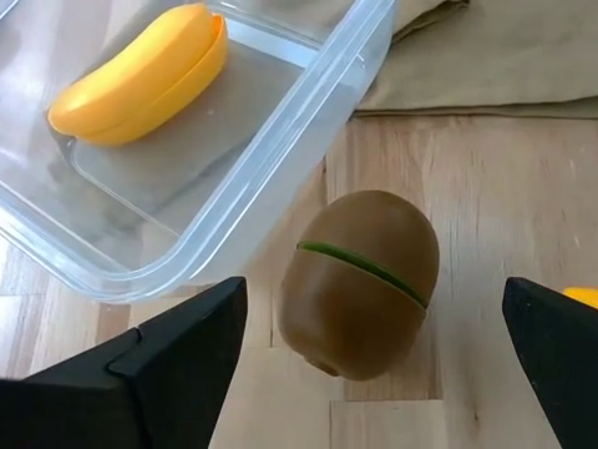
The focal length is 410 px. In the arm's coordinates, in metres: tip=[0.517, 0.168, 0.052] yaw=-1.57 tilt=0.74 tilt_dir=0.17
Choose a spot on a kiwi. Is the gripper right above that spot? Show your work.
Kiwi: at (315, 247)
Going straight down, the gripper lands at: (388, 310)
Offset right in the image ≈ -0.023 m
Offset up in the image ≈ 0.021 m
Image right, in the arm's axes = (cos(yaw), sin(yaw)) = (cos(-1.57), sin(-1.57)) = (0.001, -1.000)
Image up, in the arm's axes = (-sin(yaw), cos(yaw)) = (1.000, 0.001)
Move = offset right × image right + offset up × image up = -0.023 × (0.001, -1.000) + 0.021 × (1.000, 0.001) = (0.021, 0.023) m
Target = tip + move = (0.517, 0.168) + (0.021, 0.023) = (0.538, 0.191) m
Distance to move = √(0.021² + 0.023²) = 0.031 m
Lined up (within 0.02 m)? 0.031 ≥ 0.02, so no
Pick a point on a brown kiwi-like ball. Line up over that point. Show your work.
Brown kiwi-like ball: at (360, 276)
Going straight down, the gripper lands at: (388, 310)
Offset right in the image ≈ -0.008 m
Offset up in the image ≈ 0.010 m
Image right, in the arm's axes = (cos(yaw), sin(yaw)) = (cos(-1.57), sin(-1.57)) = (0.001, -1.000)
Image up, in the arm's axes = (-sin(yaw), cos(yaw)) = (1.000, 0.001)
Move = offset right × image right + offset up × image up = -0.008 × (0.001, -1.000) + 0.010 × (1.000, 0.001) = (0.010, 0.008) m
Target = tip + move = (0.517, 0.168) + (0.010, 0.008) = (0.527, 0.176) m
Distance to move = √(0.010² + 0.008²) = 0.013 m
Lined up already (within 0.02 m)? 0.013 < 0.02, so yes
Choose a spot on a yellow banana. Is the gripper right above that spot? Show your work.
Yellow banana: at (113, 106)
Going straight down, the gripper lands at: (388, 310)
Offset right in the image ≈ -0.121 m
Offset up in the image ≈ 0.096 m
Image right, in the arm's axes = (cos(yaw), sin(yaw)) = (cos(-1.57), sin(-1.57)) = (0.001, -1.000)
Image up, in the arm's axes = (-sin(yaw), cos(yaw)) = (1.000, 0.001)
Move = offset right × image right + offset up × image up = -0.121 × (0.001, -1.000) + 0.096 × (1.000, 0.001) = (0.096, 0.121) m
Target = tip + move = (0.517, 0.168) + (0.096, 0.121) = (0.613, 0.289) m
Distance to move = √(0.096² + 0.121²) = 0.154 m
Lined up (within 0.02 m)? 0.154 ≥ 0.02, so no
